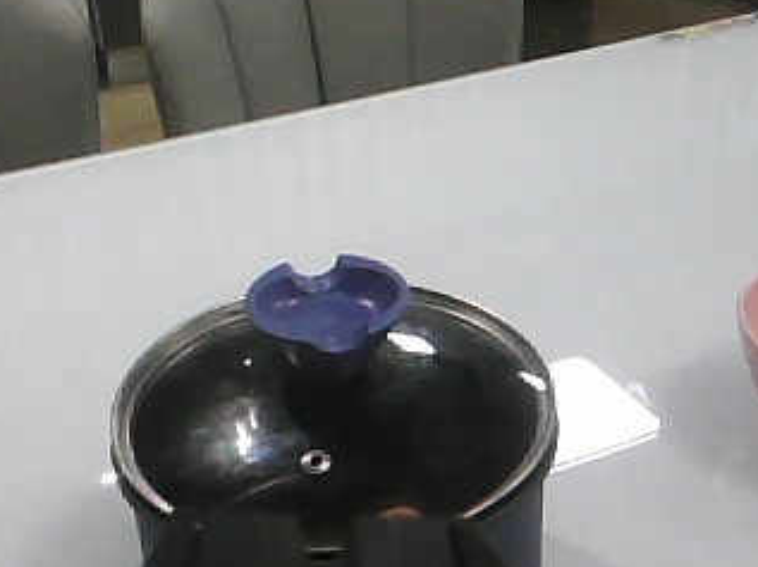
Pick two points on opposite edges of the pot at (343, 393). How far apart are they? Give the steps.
True size ≈ 16.8 cm
Opposite edges: (119, 397), (555, 424)
Size in the image = sqrt((555 - 119)^2 + (424 - 397)^2) = 437 px
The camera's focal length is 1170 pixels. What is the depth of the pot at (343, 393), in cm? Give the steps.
Distance = focal length * true size / size in the image = 1170 * 16.8 / 437 = 45.0 cm
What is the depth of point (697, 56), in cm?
108.0
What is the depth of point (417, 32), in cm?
146.5
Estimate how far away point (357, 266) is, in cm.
44.0
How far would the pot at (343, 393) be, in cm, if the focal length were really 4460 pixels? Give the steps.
Distance = focal length * true size / size in the image = 4460 * 16.8 / 437 = 171.5 cm
